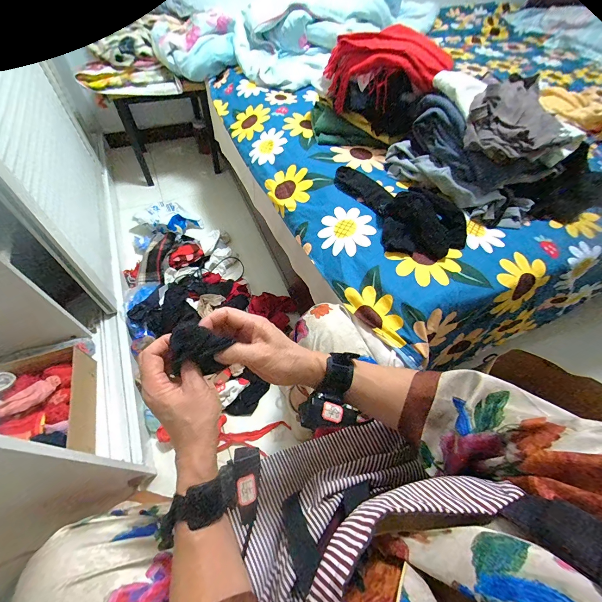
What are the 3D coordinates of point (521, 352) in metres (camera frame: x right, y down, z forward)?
(0.536, 0.125, 0.696)

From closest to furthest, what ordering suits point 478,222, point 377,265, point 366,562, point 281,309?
point 366,562 < point 377,265 < point 478,222 < point 281,309

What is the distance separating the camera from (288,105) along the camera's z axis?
0.960 m

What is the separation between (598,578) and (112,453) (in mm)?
906

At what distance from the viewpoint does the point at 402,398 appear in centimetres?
35.5

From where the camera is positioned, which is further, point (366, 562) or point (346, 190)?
point (346, 190)

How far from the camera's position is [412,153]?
0.736 m

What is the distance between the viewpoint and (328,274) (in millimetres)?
628

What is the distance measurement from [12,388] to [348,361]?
2.947 ft

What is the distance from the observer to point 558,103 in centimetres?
111.6

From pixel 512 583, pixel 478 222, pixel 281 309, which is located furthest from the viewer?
pixel 281 309

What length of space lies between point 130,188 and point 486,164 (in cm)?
167.3

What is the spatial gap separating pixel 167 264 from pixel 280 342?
3.209 ft

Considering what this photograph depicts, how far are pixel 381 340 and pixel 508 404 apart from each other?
229 mm

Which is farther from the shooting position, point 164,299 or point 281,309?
point 281,309

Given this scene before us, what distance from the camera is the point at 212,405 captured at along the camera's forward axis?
0.307 metres

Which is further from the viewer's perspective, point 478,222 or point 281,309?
point 281,309

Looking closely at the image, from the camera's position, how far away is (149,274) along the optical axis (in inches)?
44.22

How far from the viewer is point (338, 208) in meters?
0.679

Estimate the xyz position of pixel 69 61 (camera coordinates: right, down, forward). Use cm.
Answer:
(-112.2, -116.0, 138.6)

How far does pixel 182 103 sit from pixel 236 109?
93.4 centimetres

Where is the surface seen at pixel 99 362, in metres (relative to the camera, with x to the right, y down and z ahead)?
(-0.616, 0.189, 0.875)

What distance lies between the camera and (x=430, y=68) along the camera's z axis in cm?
68.2
